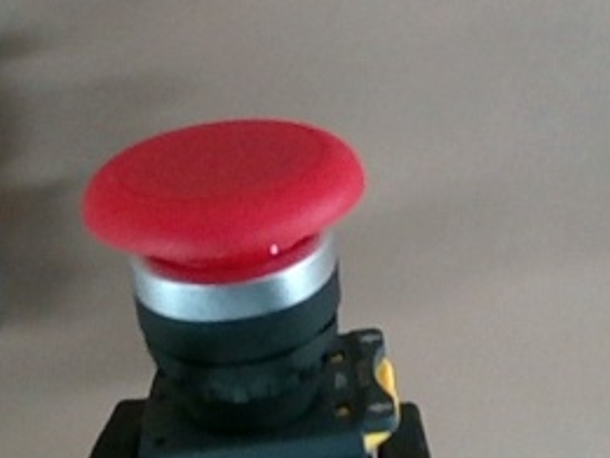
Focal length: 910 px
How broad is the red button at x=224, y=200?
39 mm
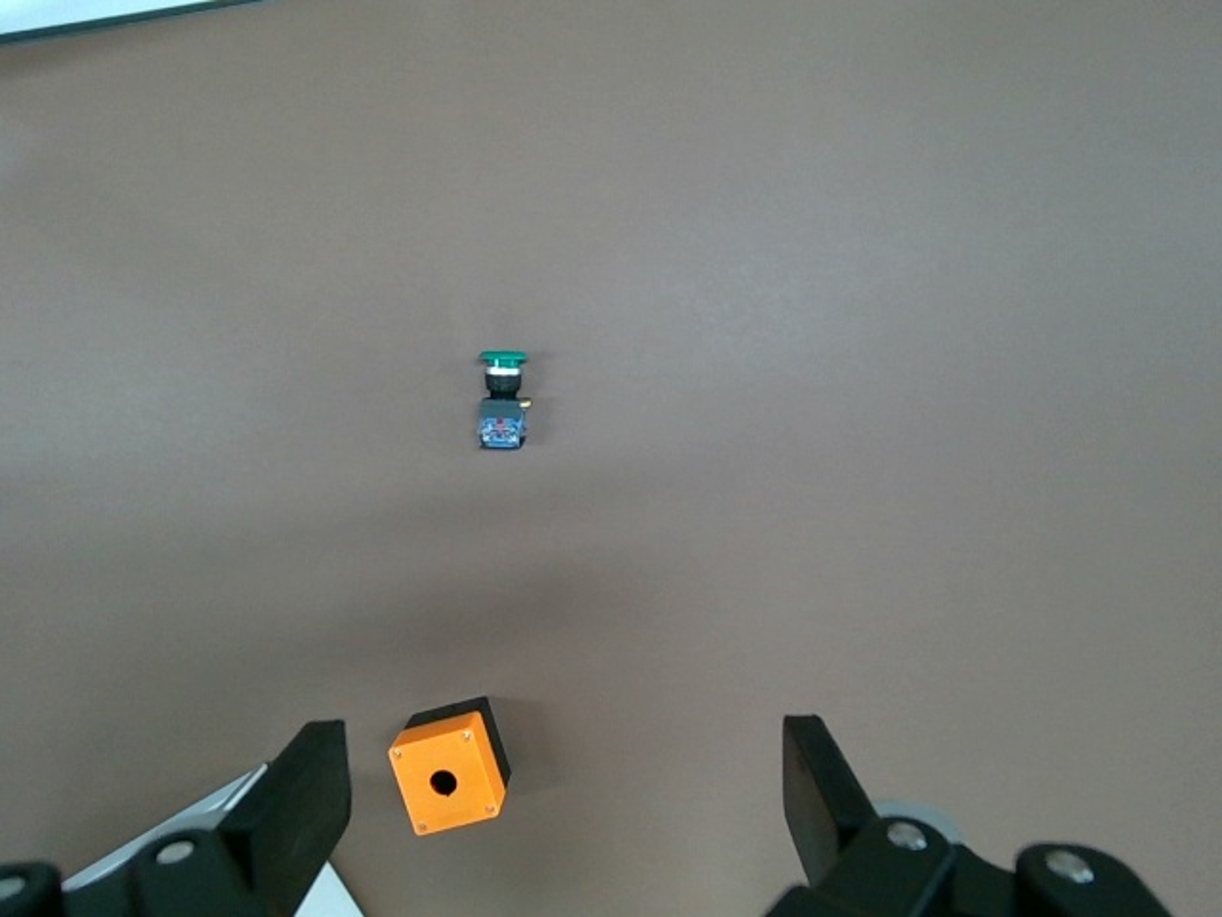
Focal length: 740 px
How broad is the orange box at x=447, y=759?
87 mm
